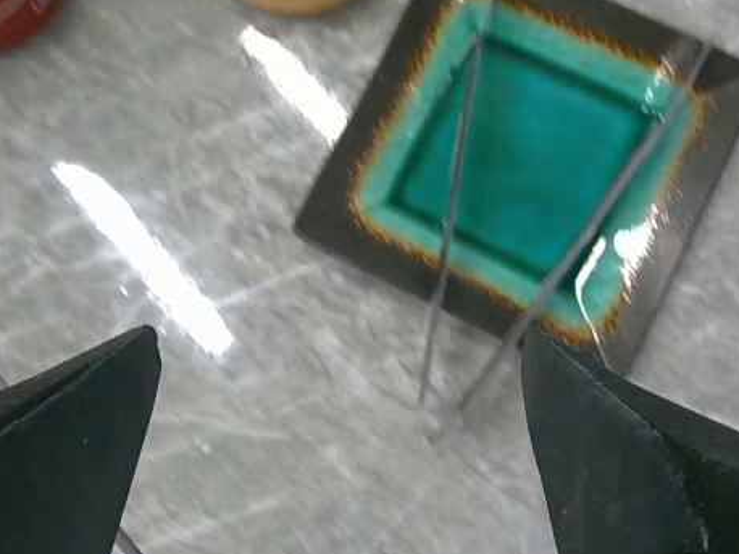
The teal tray located at (379, 139) is farther from the camera than the surface at (596, 540) by 27.4 cm.
The surface at (638, 157) has a depth from the camera of 37.1 cm.
In camera coordinates, the surface at (478, 123) has a depth of 38.2 cm.
Looking through the camera, the surface at (150, 28) is about 41.2 cm away.
The photo places the surface at (436, 488) at a depth of 38.1 cm.
